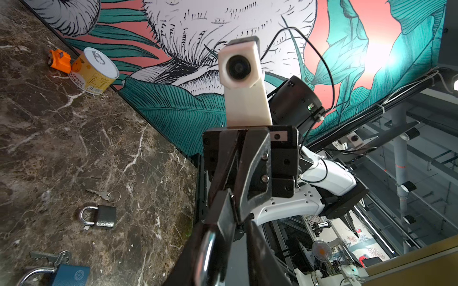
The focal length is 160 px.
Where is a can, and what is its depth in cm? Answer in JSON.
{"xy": [95, 73], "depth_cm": 34.8}
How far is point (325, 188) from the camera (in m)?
0.34
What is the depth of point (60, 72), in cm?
34.0
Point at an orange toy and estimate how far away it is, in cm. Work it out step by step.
Position in the image: (59, 59)
Edges: (56, 69), (64, 51)
Apparent size = √((64 - 56)² + (69 - 51)²) = 20 px
True size ≈ 3.8 cm
Distance from the camera = focal length × true size / apparent size = 160 × 3.8 / 20 = 30.4 cm
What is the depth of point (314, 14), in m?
0.47
